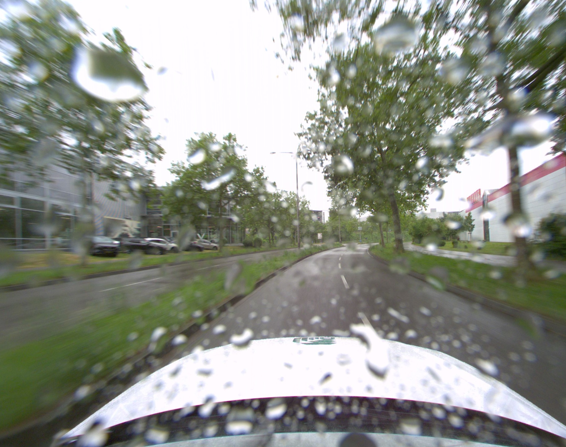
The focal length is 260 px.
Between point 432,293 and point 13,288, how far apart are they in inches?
523

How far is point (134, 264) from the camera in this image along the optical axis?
16.7 m

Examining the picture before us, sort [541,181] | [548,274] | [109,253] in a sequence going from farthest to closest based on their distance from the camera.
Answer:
1. [541,181]
2. [109,253]
3. [548,274]

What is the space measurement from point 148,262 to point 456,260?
57.0 feet

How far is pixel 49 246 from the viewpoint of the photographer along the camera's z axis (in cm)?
2637

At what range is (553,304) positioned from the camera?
4181 millimetres

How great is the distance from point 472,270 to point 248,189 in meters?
21.4

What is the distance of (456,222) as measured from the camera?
1870 inches

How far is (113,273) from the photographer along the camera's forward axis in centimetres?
1325

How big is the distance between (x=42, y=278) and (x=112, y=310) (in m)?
8.28

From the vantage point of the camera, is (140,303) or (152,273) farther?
(152,273)

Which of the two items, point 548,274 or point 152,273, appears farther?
point 152,273

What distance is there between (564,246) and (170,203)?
29.8 m

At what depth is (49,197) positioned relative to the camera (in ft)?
88.3

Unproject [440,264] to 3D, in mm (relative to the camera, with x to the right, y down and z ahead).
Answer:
(7565, 1952, 11477)

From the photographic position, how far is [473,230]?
38.9 m

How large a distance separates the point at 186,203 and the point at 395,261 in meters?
20.1

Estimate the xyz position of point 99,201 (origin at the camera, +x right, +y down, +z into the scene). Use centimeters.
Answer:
(-2146, -249, 3341)

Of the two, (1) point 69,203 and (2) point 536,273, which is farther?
(1) point 69,203

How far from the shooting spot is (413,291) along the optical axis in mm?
7153

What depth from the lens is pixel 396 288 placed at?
25.0 feet

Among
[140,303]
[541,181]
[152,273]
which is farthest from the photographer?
[541,181]

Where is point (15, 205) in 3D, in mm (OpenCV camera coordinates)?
(-21641, -1307, 23780)
